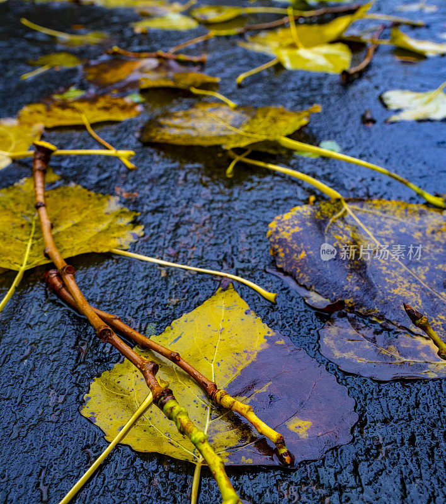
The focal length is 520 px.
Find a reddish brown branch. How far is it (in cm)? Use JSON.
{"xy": [72, 285], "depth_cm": 14.6}
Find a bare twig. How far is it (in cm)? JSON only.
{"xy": [186, 368], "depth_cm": 12.8}
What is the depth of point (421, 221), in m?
0.161
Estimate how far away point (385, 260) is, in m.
0.152
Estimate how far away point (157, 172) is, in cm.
19.6
